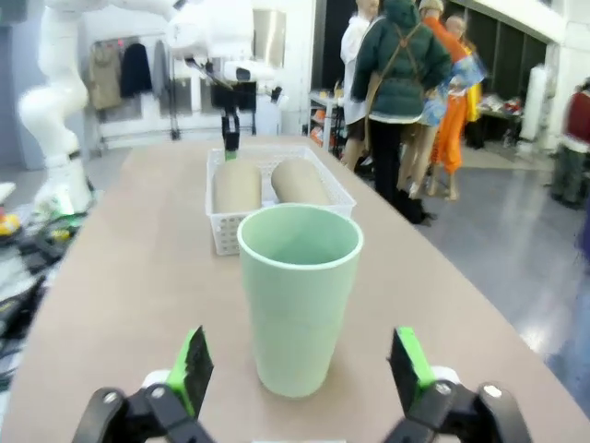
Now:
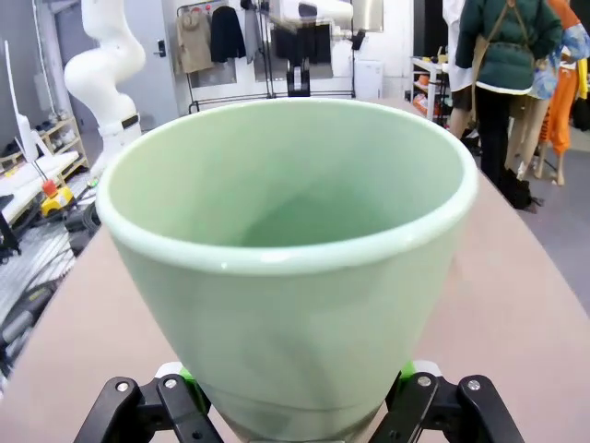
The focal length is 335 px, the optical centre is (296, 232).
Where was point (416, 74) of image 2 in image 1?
[313, 109]
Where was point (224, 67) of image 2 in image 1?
[130, 103]
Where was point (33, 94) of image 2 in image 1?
out of view
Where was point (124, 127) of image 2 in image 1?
[69, 160]
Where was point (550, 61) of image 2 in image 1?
[439, 91]
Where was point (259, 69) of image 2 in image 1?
[164, 106]
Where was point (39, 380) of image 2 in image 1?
[56, 355]
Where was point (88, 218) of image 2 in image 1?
[42, 241]
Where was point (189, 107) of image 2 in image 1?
[97, 143]
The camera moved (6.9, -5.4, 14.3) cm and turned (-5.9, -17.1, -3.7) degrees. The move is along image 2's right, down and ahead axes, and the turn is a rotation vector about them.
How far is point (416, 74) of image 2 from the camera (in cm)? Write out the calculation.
Match in image 1: (313, 109)
Lens distortion: too large to triangulate
Depth ~ 286.4 cm
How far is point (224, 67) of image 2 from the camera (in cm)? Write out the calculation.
Match in image 1: (130, 103)
Lens distortion: too large to triangulate
Depth ~ 358.0 cm
